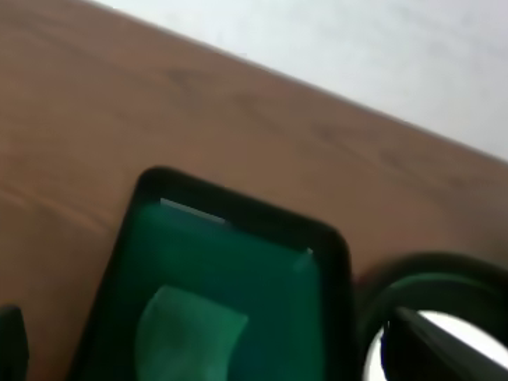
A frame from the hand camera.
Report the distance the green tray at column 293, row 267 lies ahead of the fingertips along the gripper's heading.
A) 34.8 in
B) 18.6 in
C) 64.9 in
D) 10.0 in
D
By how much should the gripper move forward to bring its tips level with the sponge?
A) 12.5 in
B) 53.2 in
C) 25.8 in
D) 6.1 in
D
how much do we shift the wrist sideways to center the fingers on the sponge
Left: 0.4 in
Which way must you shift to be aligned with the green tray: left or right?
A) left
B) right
B
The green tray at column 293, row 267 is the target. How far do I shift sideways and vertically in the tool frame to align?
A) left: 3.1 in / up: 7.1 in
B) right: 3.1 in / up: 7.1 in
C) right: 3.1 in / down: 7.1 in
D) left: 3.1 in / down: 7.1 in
C
